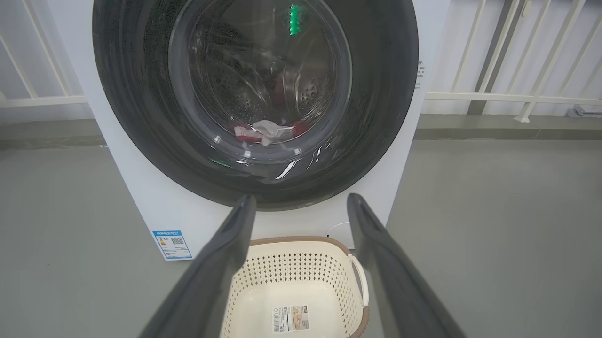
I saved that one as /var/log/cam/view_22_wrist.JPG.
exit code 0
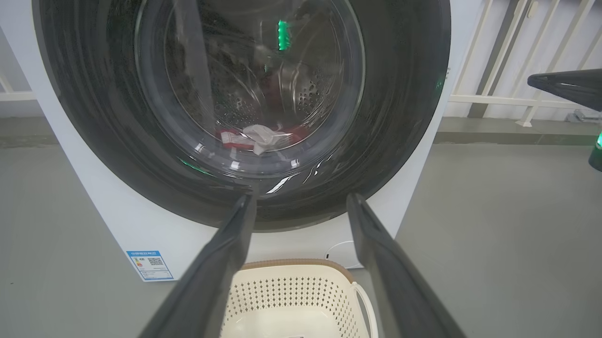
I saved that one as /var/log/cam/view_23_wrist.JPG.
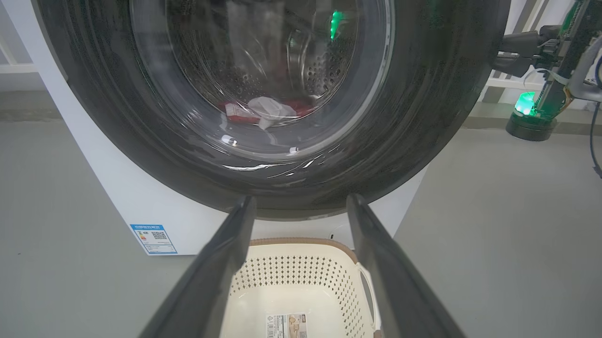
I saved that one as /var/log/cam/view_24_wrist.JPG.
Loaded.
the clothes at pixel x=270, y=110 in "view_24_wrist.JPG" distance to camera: 0.43 m.
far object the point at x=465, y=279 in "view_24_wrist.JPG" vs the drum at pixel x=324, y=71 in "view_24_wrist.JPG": The point at x=465, y=279 in "view_24_wrist.JPG".
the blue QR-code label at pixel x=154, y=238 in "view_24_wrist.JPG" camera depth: 0.51 m.
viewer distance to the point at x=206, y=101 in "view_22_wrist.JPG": 0.46 m.
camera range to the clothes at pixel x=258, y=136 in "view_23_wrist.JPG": 0.46 m.
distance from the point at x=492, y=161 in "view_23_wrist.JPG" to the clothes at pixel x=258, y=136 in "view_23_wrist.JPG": 1.30 m.
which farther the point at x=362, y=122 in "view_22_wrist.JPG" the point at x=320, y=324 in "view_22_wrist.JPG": The point at x=320, y=324 in "view_22_wrist.JPG".
